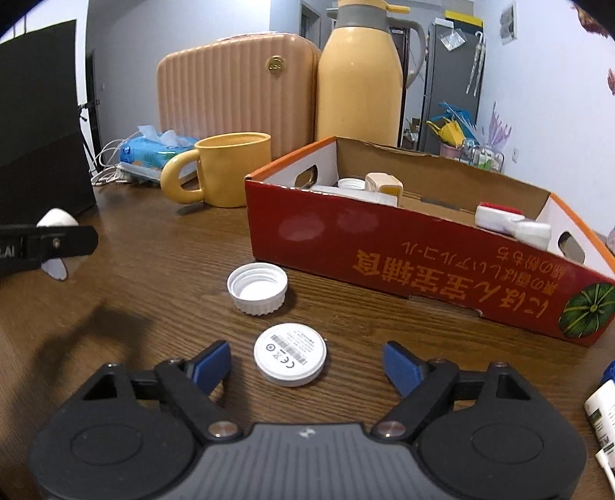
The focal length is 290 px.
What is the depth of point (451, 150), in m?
2.055
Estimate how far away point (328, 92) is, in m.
0.360
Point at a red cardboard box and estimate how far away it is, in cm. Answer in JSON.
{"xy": [384, 246], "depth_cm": 18.1}
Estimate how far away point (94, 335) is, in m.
0.161
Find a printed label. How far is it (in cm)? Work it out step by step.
Position in the image: (292, 352)
Edge pixels: (266, 342), (318, 359)
Apparent size = √((318 − 266)² + (359 − 342)²) = 55 px
Real size ≈ 3.0 cm
Depth = focal length × real size / apparent size = 290 × 3.0 / 55 = 15.8 cm
